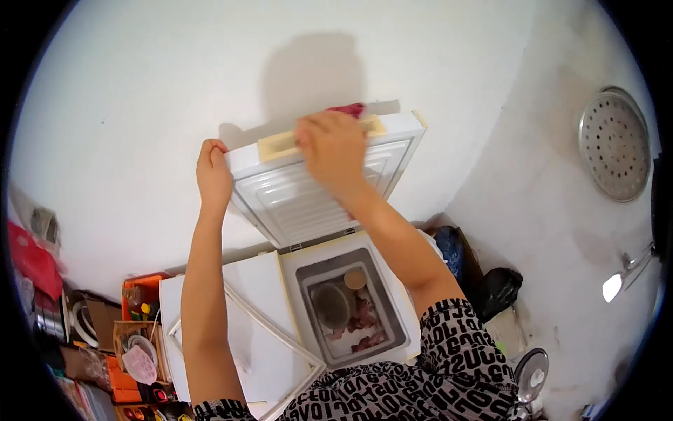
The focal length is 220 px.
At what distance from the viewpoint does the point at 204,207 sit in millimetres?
280

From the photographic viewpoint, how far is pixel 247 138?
406mm

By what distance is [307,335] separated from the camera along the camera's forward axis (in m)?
0.62

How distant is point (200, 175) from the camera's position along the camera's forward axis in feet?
0.92

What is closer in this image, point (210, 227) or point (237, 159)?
point (210, 227)

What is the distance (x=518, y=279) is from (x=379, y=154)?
812 millimetres

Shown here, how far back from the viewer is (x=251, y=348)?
0.53 metres

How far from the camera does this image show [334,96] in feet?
1.24

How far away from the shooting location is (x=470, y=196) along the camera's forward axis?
89.3 cm

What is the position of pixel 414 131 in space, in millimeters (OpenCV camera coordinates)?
(141, -140, 359)

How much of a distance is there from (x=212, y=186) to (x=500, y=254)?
1.04 m

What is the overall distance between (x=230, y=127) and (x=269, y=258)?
1.588 feet

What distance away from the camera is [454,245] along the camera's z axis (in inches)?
38.26

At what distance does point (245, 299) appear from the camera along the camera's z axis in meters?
0.63

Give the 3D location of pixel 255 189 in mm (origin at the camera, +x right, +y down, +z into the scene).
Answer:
(-143, -33, 359)

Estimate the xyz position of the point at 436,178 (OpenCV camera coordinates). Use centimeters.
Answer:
(52.0, -15.6, 104.4)

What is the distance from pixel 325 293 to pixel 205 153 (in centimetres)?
85.4

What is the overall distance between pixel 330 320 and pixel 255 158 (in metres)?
0.93

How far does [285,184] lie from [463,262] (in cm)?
96.1
